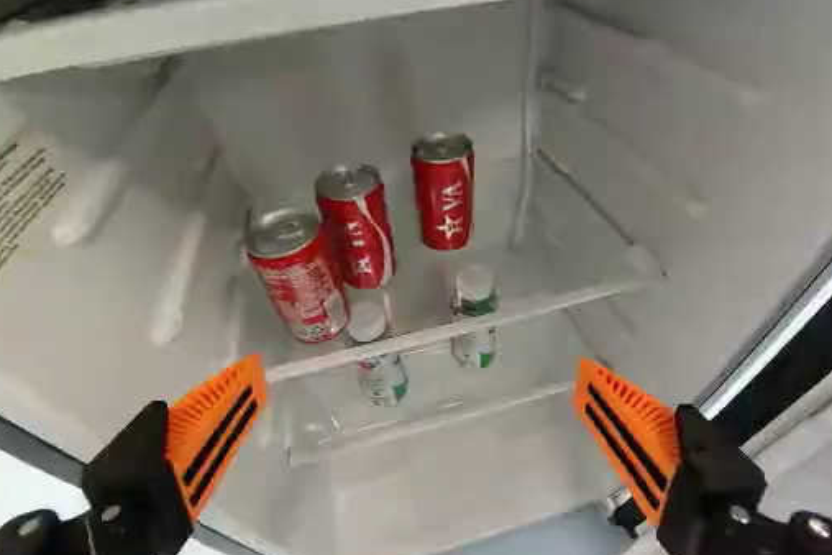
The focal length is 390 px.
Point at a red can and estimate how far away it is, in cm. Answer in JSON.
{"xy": [350, 192], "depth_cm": 31.2}
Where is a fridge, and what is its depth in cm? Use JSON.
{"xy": [681, 61], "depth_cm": 28.3}
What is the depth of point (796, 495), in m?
0.229
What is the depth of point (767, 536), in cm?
10.1
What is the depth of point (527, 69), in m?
0.463
